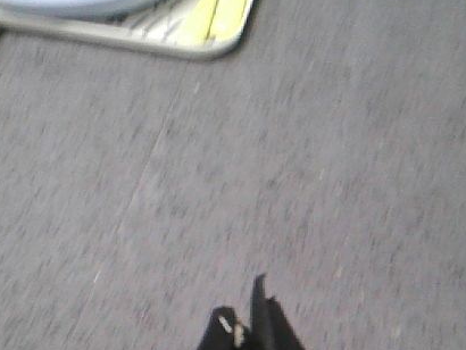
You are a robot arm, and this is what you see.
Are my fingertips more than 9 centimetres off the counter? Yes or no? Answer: Yes
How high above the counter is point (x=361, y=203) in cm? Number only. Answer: 0.0
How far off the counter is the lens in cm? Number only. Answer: 26.2
